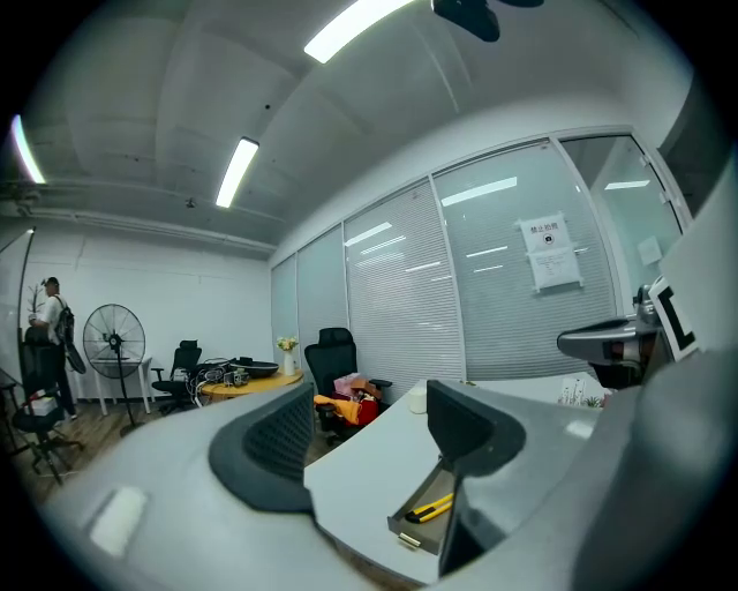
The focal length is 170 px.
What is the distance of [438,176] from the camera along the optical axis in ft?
4.061

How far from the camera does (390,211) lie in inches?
59.95

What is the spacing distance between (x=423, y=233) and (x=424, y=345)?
2.879ft

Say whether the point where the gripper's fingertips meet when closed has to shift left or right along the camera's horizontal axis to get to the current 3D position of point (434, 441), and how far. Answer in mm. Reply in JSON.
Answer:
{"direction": "right", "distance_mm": 192}

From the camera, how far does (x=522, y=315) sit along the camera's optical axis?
0.885m

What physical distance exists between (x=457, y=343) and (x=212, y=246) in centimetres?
393.2

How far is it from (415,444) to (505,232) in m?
1.277

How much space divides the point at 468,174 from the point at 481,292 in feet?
3.032

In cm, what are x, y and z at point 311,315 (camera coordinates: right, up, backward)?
(-77.1, -22.6, -215.3)

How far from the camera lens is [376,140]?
1659 millimetres

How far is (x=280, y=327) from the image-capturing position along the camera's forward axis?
2.704m

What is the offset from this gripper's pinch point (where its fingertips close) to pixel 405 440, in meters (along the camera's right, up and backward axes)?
(0.103, -0.427, -0.378)

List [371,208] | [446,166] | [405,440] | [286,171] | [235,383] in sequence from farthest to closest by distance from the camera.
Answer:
[286,171]
[371,208]
[446,166]
[235,383]
[405,440]

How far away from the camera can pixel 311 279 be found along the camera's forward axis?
2.197 m

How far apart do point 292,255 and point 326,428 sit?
240.7cm

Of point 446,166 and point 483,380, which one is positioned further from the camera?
point 446,166

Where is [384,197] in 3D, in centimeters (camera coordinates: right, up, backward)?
(11.8, 96.5, -154.2)

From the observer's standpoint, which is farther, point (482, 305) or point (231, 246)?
point (231, 246)

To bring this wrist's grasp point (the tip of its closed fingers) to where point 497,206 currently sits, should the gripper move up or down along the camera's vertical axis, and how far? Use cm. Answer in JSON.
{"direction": "up", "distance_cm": 69.3}

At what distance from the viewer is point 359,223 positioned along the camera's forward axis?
5.737ft

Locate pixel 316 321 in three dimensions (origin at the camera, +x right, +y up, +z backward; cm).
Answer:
(-68.8, -28.9, -208.4)

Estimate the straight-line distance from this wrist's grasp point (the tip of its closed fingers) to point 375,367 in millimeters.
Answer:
1531

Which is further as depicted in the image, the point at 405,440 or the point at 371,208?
the point at 371,208

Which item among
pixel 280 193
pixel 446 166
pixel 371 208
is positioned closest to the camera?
pixel 446 166

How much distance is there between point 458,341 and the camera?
112.3 centimetres

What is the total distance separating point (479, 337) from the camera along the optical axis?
1045 millimetres

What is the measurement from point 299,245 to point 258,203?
4.630 ft
